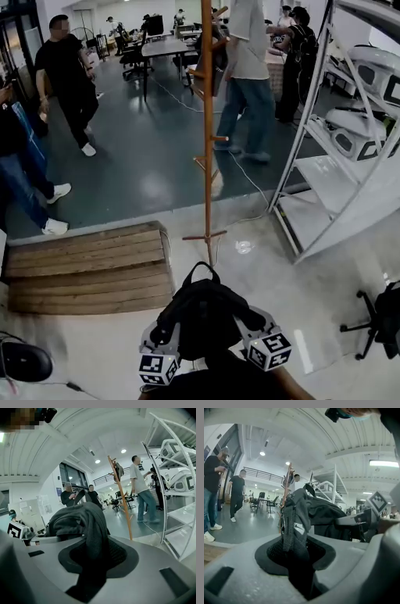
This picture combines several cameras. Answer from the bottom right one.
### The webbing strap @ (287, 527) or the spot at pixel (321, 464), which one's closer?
The webbing strap @ (287, 527) is closest.

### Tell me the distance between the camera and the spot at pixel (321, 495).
About 1.49 m.

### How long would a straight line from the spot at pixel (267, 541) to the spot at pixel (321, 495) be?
Looks like 1.57 m.

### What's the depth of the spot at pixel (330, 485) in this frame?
That's 1.13 m.

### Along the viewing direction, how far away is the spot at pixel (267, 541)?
That's 0.07 m.

